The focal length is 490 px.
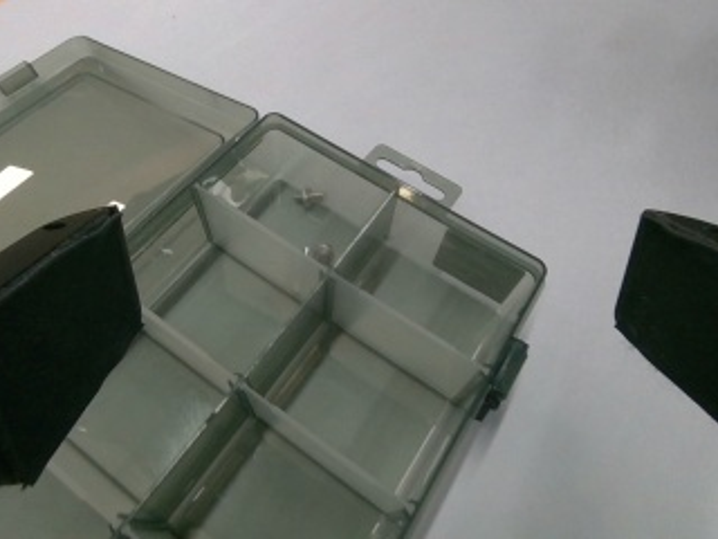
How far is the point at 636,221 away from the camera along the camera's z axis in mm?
247

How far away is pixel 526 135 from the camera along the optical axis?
0.269 meters

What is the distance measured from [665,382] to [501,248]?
0.097m

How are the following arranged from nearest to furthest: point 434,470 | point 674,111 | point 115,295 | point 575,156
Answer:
1. point 115,295
2. point 434,470
3. point 575,156
4. point 674,111

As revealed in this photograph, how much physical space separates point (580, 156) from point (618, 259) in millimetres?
64

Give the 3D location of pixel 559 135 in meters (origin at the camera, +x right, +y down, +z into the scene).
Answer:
(0.111, -0.074, 0.271)

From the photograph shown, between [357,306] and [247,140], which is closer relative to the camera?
[357,306]

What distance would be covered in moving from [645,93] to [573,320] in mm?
170

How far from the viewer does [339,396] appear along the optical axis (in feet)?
0.627

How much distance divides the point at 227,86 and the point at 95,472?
20.1 cm

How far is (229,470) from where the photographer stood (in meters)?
0.174

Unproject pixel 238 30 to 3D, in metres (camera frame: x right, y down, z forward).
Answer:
(-0.073, -0.144, 0.292)

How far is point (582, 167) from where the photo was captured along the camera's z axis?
261mm

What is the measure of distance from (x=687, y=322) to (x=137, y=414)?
0.578 ft

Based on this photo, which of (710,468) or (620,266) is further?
(620,266)

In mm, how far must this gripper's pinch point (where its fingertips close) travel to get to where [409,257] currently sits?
117

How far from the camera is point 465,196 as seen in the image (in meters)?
0.244

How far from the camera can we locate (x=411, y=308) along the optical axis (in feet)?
0.695

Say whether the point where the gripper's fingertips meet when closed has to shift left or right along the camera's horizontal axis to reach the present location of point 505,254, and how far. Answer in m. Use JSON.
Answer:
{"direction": "right", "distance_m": 0.053}

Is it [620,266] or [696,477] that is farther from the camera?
[620,266]

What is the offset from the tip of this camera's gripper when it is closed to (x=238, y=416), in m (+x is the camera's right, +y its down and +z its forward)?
(-0.045, 0.056, 0.063)

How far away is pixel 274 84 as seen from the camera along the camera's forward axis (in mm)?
272

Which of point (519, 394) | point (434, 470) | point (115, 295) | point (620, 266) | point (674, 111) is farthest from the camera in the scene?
point (674, 111)

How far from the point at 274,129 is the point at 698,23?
31.5 centimetres

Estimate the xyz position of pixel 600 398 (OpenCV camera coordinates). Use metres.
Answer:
(0.099, 0.053, 0.200)

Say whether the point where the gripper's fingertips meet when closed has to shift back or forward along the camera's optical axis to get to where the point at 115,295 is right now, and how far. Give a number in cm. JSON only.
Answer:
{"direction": "back", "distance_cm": 2.9}

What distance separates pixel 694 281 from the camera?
7.3cm
